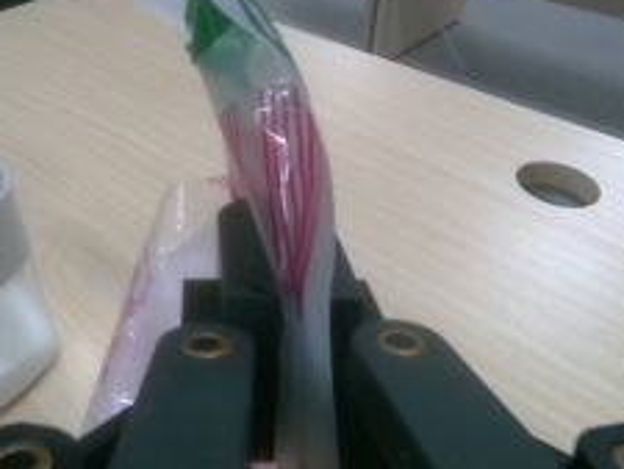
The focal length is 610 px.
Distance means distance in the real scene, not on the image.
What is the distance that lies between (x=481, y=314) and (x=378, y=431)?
0.275 m

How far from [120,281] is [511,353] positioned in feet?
0.658

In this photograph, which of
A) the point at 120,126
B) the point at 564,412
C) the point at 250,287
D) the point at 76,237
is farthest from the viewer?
the point at 120,126

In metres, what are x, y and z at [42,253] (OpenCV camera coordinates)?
(-0.156, 0.012, 0.331)

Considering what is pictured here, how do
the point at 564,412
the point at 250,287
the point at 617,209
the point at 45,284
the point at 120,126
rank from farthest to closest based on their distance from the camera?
the point at 120,126 → the point at 617,209 → the point at 45,284 → the point at 564,412 → the point at 250,287

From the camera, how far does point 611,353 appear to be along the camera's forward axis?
318 millimetres

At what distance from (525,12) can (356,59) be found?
2143 mm

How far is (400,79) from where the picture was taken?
1.733 ft

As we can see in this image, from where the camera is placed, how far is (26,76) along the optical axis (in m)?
0.490

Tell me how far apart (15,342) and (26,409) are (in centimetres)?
3.4

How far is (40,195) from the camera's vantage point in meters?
0.372

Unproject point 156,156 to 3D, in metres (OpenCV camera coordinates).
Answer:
(-0.110, -0.055, 0.415)

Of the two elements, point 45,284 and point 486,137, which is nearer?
point 45,284

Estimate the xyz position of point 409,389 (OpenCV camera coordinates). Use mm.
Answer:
(10, 16, 66)

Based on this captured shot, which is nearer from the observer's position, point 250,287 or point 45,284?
point 250,287

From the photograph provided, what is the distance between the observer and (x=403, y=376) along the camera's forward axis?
6.8 cm

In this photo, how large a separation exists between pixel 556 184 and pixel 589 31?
7.160ft

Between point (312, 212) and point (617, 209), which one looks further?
point (617, 209)

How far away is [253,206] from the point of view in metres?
0.094

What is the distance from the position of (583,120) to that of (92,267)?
70.43 inches

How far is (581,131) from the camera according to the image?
1.574 ft

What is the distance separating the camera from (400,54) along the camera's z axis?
2058mm

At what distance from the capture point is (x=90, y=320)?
29.8cm
